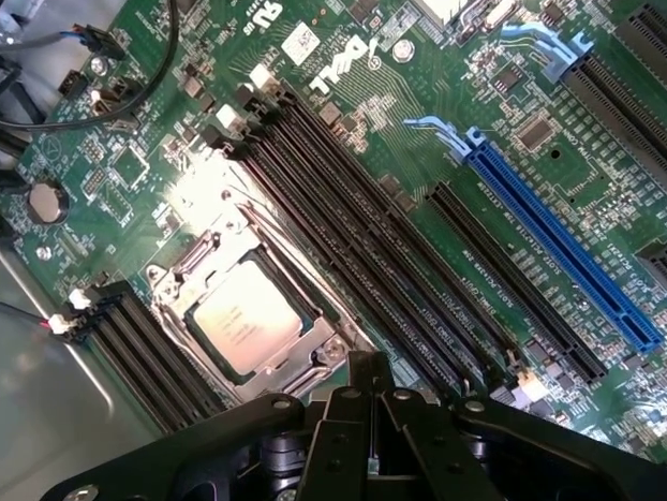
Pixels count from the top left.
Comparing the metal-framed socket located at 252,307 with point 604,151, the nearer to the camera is point 604,151.
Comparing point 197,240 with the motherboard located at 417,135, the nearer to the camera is the motherboard located at 417,135.
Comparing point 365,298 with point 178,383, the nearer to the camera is point 365,298.
